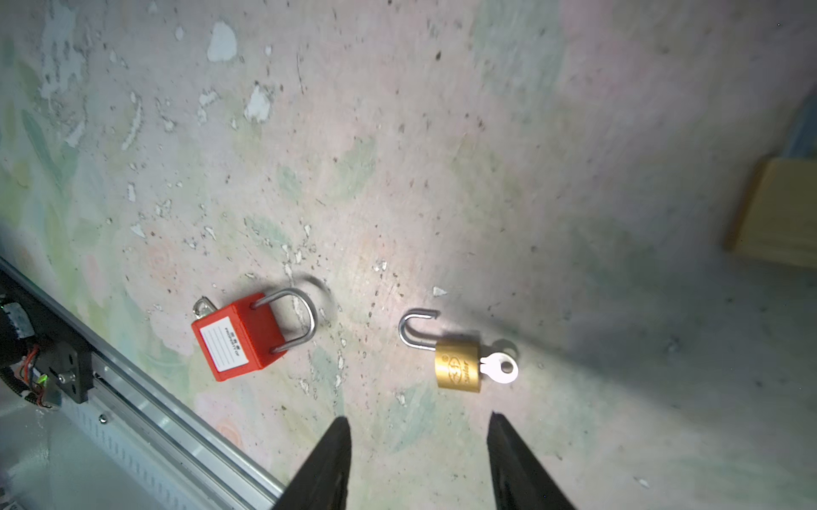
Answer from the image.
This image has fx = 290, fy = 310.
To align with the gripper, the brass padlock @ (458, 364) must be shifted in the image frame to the left.
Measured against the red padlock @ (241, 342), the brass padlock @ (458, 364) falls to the right in the image.
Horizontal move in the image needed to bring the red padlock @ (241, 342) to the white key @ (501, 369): right.
